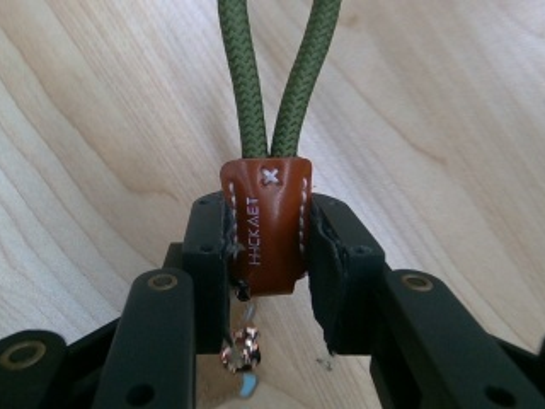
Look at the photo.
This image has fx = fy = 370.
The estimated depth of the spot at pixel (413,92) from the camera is 6.0 inches.
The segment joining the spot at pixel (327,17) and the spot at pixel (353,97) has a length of 2.3 inches.
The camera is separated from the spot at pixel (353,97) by 5.9 inches.
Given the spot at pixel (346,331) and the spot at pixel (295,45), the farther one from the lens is the spot at pixel (295,45).
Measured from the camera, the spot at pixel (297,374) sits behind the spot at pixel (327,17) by 2.2 inches.
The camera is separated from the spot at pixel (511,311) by 6.4 inches.
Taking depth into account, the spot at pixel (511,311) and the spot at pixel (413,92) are 3.9 inches apart.
